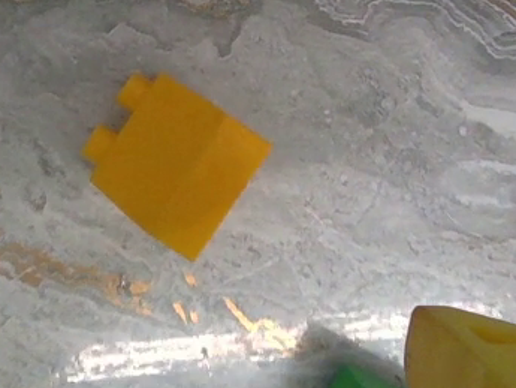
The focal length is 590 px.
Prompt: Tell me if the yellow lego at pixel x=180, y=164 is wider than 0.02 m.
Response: Yep.

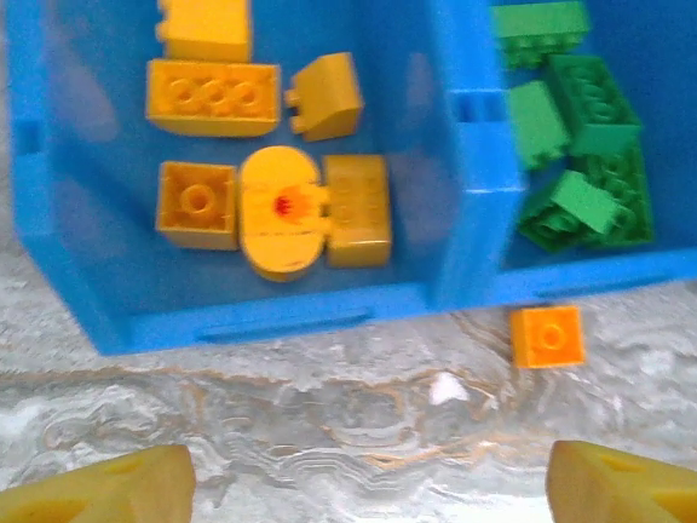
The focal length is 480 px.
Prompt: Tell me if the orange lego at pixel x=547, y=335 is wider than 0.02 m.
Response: Yep.

